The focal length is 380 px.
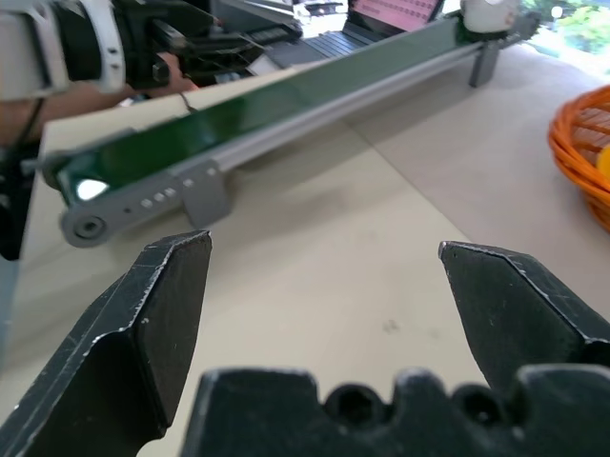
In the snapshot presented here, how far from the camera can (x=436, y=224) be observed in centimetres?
34.5

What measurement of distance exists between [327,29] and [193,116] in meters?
0.795

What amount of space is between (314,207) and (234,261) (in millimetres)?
96

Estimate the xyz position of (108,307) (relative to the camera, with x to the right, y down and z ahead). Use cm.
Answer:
(-3.2, 1.4, 6.1)

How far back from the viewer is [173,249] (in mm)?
77

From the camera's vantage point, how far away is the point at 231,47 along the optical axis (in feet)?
1.004

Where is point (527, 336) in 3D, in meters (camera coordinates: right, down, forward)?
(0.042, 0.021, 0.069)

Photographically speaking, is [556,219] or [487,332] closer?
[487,332]

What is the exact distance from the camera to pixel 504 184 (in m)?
0.378

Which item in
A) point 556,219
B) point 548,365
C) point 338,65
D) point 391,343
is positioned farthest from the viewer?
point 338,65

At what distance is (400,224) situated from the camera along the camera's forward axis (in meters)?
0.347

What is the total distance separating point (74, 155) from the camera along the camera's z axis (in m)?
0.329

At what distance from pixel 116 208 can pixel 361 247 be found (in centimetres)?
20.0

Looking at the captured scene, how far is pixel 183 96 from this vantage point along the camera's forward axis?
555mm

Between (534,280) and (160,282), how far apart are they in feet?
0.225

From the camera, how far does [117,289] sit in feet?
0.214

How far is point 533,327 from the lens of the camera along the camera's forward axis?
68 mm

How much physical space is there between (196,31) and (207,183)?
4.76 inches

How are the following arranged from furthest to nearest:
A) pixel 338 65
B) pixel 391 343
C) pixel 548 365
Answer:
pixel 338 65 > pixel 391 343 > pixel 548 365

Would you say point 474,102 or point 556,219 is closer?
point 556,219

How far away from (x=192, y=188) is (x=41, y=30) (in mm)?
141

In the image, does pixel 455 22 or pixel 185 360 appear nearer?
pixel 185 360

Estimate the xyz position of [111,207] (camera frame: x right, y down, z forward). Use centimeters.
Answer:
(-14.2, -1.4, 28.3)
